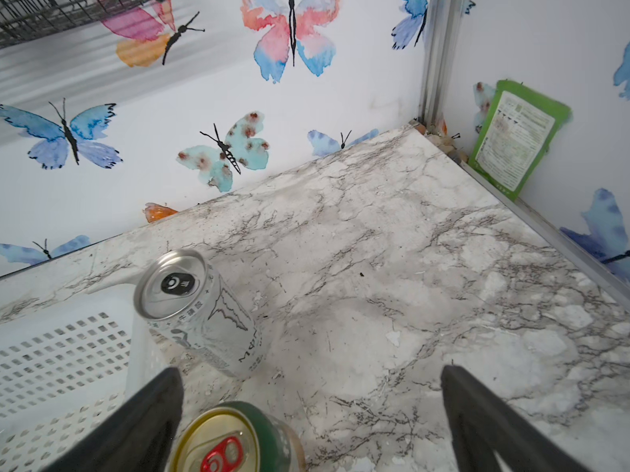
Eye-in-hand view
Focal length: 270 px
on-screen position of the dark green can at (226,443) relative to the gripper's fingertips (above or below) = Below
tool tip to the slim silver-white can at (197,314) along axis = 8 centimetres
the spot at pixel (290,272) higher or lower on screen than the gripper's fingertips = Higher
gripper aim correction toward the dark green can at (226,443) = Left: 5 centimetres; down: 8 centimetres
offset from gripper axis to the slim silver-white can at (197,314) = Left: 8 centimetres; down: 4 centimetres
